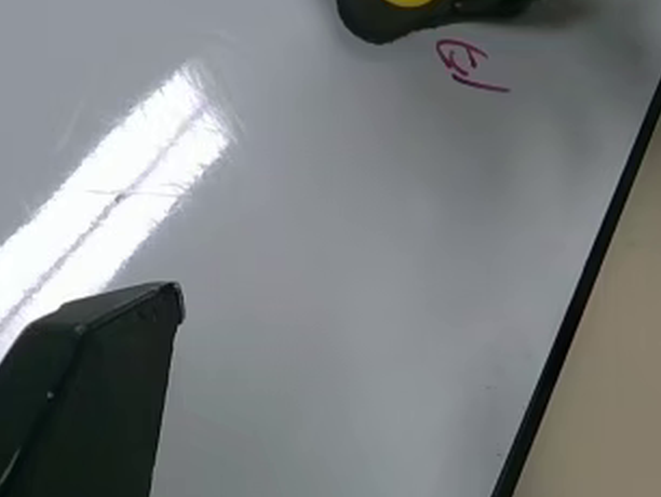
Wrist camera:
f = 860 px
> Please tell me the depth of the surface at (521,115) as seen from the camera.
Roughly 237 mm
> How far is the surface at (439,202) from where the picture was taken?
Roughly 212 mm
> Which is farther out, the surface at (366,14) or the surface at (303,450)?
The surface at (366,14)
> How far from the surface at (439,202) is the surface at (521,115)?
Roughly 45 mm
> distance from the surface at (318,59) to the surface at (303,450)?
Roughly 98 mm
> Tell me how far into the scene the surface at (584,182) sits, measured from the camera.
Roughly 237 mm
